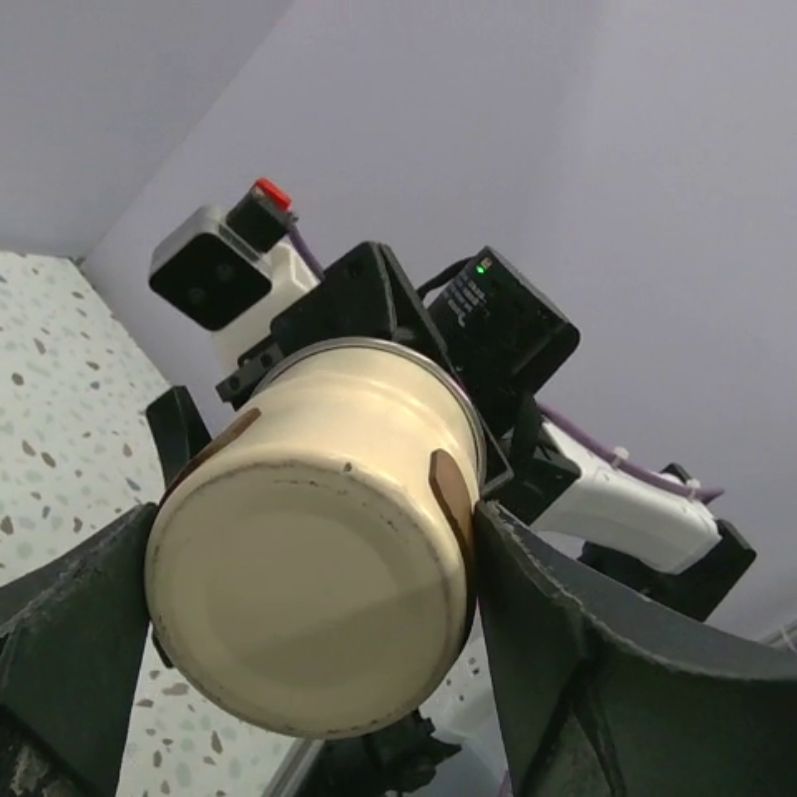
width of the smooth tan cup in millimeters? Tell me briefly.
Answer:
62 millimeters wide.
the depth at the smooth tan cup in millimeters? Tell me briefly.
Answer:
Around 121 millimeters.
